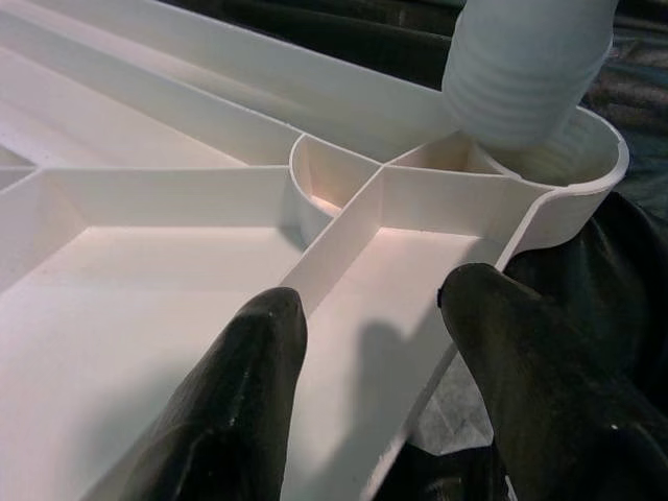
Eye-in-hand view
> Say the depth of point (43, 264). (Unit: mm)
About 171 millimetres from the camera.
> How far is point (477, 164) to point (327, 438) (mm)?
That's roughly 122 millimetres.
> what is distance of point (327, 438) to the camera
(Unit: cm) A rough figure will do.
About 11 centimetres.
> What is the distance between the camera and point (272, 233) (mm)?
174 millimetres.
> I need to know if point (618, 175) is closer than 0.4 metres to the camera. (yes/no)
yes
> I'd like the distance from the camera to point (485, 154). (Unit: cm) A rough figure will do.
Roughly 17 centimetres.
